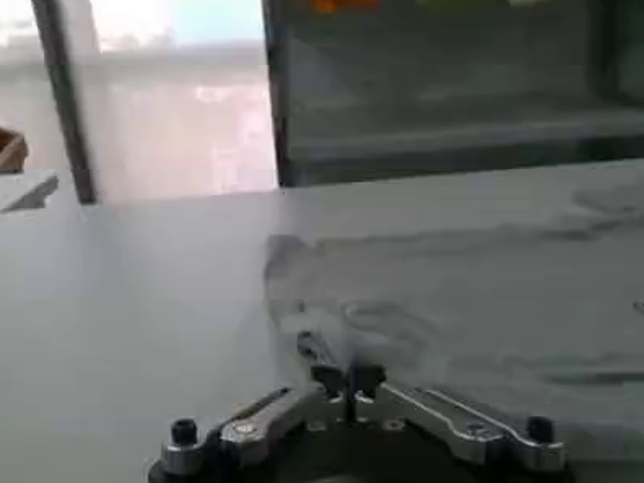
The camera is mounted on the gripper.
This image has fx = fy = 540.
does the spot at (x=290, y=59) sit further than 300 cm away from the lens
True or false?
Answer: False
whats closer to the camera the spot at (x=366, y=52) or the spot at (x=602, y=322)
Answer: The spot at (x=602, y=322)
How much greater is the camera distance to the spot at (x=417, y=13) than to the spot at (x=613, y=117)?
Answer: 20 cm
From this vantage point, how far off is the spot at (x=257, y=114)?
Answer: 174 cm
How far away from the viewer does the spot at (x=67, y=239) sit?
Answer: 56 cm
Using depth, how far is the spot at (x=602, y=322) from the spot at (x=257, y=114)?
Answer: 152 cm
